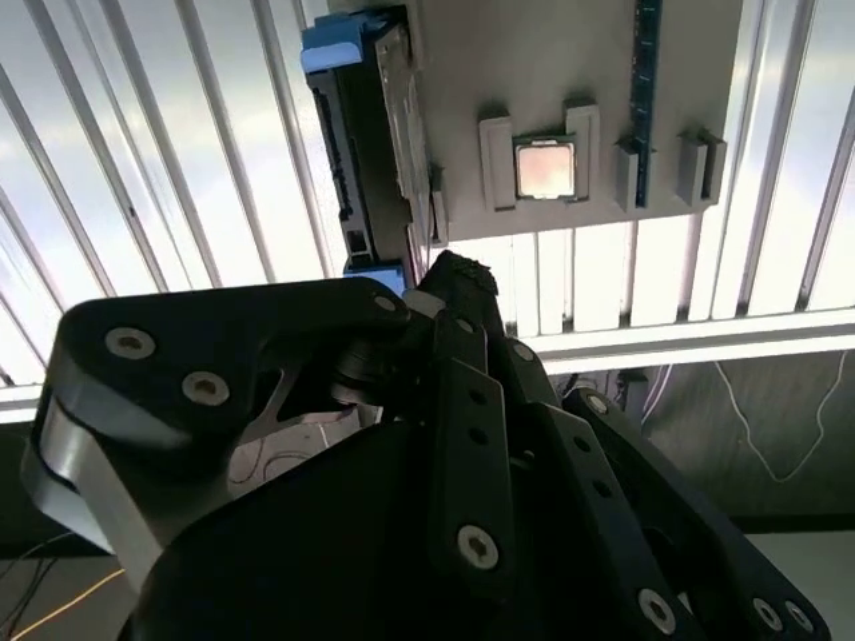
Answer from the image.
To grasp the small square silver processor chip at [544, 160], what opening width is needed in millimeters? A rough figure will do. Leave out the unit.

31

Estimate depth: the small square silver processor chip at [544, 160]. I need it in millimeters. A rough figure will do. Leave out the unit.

299

